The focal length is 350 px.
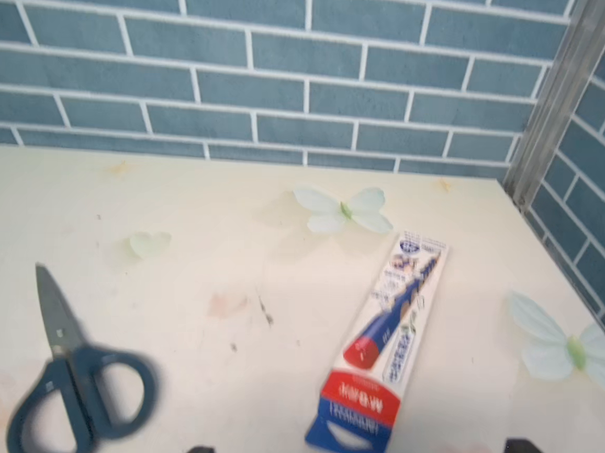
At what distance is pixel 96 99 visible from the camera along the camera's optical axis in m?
0.44

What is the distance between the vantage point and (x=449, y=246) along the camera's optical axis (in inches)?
12.94

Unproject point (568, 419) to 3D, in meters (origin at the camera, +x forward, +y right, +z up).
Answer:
(0.201, 0.173, -0.117)

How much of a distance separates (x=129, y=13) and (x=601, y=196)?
1.703ft

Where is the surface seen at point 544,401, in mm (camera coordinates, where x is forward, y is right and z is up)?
(210, 163, -109)

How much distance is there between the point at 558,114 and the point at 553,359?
0.30 meters

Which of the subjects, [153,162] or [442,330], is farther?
[153,162]

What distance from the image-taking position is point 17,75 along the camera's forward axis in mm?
439

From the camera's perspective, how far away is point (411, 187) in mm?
411

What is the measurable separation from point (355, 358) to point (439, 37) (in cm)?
34.5

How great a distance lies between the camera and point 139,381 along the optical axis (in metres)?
0.22

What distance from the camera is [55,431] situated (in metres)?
0.20

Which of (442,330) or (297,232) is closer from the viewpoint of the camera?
(442,330)

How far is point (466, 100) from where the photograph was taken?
16.50 inches

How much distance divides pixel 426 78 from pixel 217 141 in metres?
0.26

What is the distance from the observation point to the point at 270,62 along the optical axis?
403 mm

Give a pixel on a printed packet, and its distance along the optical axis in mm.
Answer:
(386, 355), 216 mm

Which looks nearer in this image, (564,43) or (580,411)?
(580,411)
